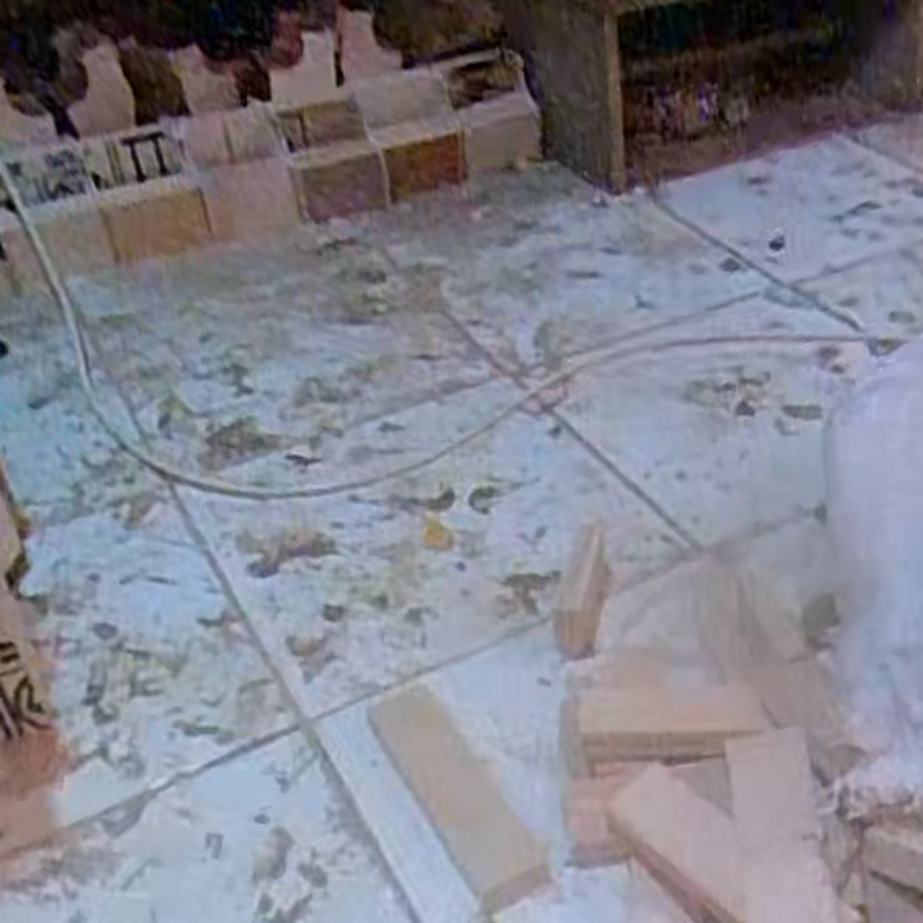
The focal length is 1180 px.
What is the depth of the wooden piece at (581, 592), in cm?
82.5
